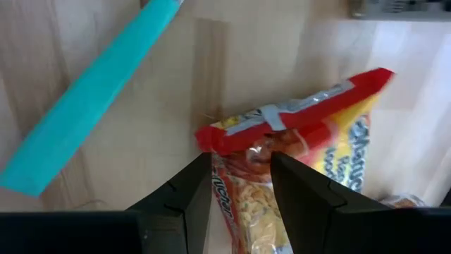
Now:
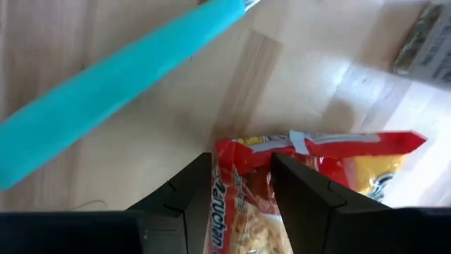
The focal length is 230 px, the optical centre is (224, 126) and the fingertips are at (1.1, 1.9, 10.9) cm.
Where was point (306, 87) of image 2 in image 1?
[267, 55]
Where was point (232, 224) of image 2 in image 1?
[233, 196]
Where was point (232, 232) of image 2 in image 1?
[235, 203]
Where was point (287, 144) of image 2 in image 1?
[263, 121]
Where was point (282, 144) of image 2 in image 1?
[259, 121]
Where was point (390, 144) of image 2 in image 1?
[363, 87]
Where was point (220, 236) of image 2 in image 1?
[229, 209]
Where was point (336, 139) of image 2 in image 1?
[310, 102]
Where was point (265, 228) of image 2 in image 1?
[260, 191]
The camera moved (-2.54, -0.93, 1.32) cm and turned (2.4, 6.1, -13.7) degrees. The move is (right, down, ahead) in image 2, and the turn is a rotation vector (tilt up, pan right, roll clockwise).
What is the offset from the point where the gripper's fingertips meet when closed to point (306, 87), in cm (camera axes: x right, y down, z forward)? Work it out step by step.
In image 1: (267, 55)
Lens distortion: small
With the camera's turn undone = (267, 55) rotated by (-2.4, -6.1, 13.7) degrees = (256, 75)
Shift in x = 256 - 306 = -50 px
Pixels from centre = 256 - 224 = 32 px
Depth = (focal length * move right - pixels from centre * move ahead) / shift = (230 * (-2.54) - 32 * 1.32) / (-50) = (-584.2 - 42.24) / (-50) = -626.44 / (-50) = 12.5 cm
Right of the camera = (x - centre x) * depth / focal length = (306 - 224) * 12.5 / 230 = 4.5 cm
Down from the camera = (y - centre y) * depth / focal length = (87 - 126) * 12.5 / 230 = -2.1 cm
From the fingertips = (right, down, depth) - fingertips = (4.5, -2.1, 12.5) - (1.1, 1.9, 10.9) = (3.4, -4.0, 1.6) cm
Between the fingers? no
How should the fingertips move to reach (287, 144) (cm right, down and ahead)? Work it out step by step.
In image 1: (263, 121)
Lens distortion: small
With the camera's turn undone = (263, 121) rotated by (-2.4, -6.1, 13.7) degrees = (237, 137)
Shift in x = 237 - 287 = -50 px
Pixels from centre = 237 - 224 = 13 px
Depth = (focal length * move right - pixels from centre * move ahead) / shift = (230 * (-2.54) - 13 * 1.32) / (-50) = (-584.2 - 17.16) / (-50) = -601.36 / (-50) = 12.0 cm
Right of the camera = (x - centre x) * depth / focal length = (287 - 224) * 12.0 / 230 = 3.3 cm
Down from the camera = (y - centre y) * depth / focal length = (144 - 126) * 12.0 / 230 = 0.9 cm
From the fingertips = (right, down, depth) - fingertips = (3.3, 0.9, 12.0) - (1.1, 1.9, 10.9) = (2.2, -1.0, 1.1) cm
Between the fingers? maybe
